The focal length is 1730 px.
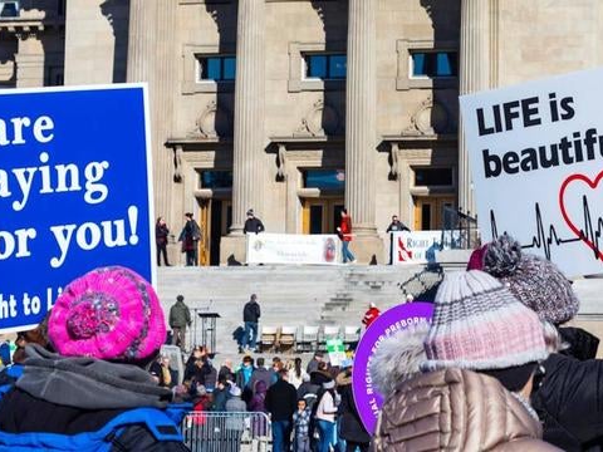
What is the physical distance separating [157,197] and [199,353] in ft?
71.0

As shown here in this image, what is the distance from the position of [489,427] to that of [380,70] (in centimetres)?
5249

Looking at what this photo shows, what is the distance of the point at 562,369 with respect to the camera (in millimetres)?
6039

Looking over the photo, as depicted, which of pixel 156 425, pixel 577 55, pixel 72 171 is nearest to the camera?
pixel 156 425

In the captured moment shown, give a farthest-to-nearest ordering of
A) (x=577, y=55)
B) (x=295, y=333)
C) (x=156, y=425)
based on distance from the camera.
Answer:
(x=577, y=55) > (x=295, y=333) > (x=156, y=425)

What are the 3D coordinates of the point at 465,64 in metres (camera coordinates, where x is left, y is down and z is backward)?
(-5.02, -4.94, -52.89)

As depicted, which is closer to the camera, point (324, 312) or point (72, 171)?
point (72, 171)

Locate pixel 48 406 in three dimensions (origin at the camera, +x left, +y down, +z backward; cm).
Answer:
(78, 56, -534)

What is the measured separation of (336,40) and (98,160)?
1922 inches

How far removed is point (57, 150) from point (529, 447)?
4.78 metres

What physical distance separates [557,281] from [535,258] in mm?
150

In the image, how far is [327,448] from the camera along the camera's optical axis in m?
25.2

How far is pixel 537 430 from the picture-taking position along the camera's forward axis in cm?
412

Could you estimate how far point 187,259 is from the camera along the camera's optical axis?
5385cm

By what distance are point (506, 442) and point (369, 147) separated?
50.2m

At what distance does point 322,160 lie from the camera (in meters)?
56.2

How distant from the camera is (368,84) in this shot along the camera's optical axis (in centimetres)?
5405

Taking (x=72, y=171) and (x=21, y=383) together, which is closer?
(x=21, y=383)

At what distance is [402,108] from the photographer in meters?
55.9

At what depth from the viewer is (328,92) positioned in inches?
2225

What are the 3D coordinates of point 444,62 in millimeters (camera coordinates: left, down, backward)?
(-4584, -5271, -55573)

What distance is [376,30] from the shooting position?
5565cm

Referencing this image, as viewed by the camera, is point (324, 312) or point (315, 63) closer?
point (324, 312)
